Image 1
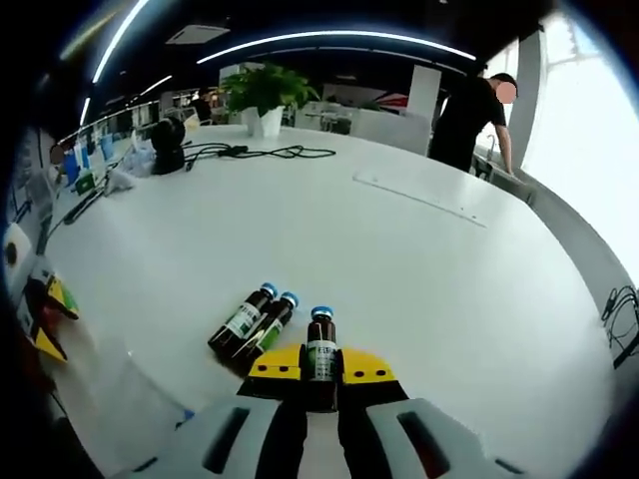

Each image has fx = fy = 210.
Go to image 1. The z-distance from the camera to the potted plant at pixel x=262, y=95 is 57 cm.
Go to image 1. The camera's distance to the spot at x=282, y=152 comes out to 54 cm.
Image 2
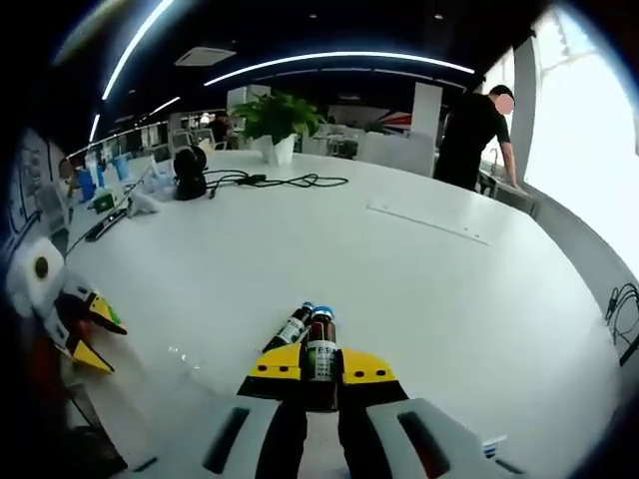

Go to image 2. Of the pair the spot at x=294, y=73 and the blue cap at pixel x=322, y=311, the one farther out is the spot at x=294, y=73.
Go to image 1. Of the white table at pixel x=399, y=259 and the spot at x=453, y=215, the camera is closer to the white table at pixel x=399, y=259.
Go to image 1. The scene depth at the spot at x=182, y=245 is 20 cm.
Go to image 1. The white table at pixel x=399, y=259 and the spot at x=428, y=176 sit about 43 cm from each other.
